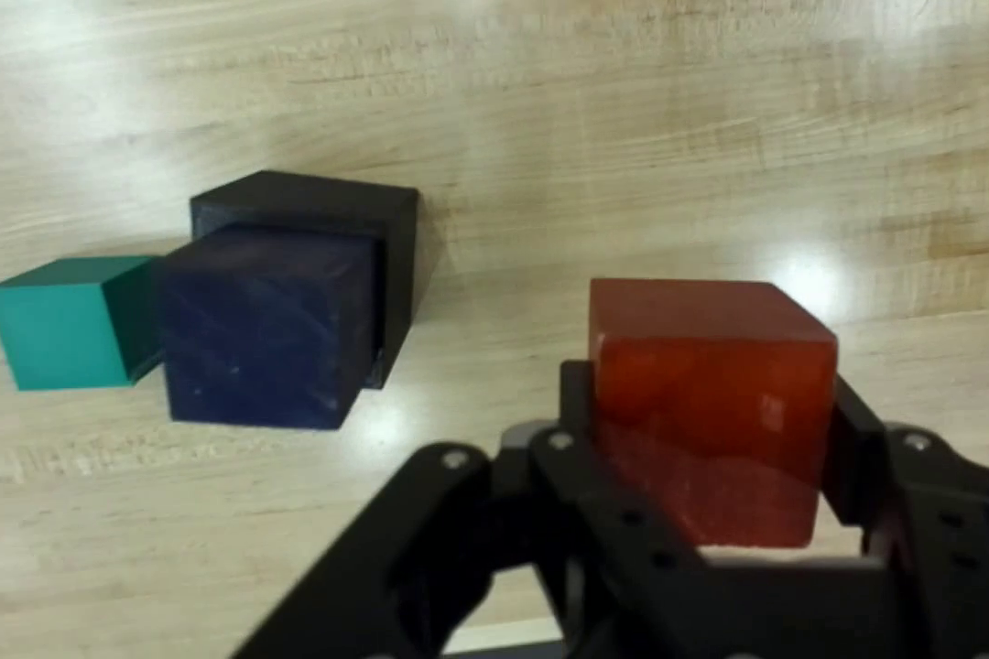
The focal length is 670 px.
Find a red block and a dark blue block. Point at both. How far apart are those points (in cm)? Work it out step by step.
Red block: at (713, 403), depth ≈ 14.1 cm
Dark blue block: at (256, 329), depth ≈ 18.9 cm
Gap in the image plane ≈ 12.0 cm
Depth gap = 18.9 - 14.1 = 4.8 cm
Total distance = √(gap in the image plane² + depth gap²) = √(12.0² + 4.8²) = 12.9 cm
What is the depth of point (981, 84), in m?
0.290
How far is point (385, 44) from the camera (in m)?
0.272
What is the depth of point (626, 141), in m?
0.291
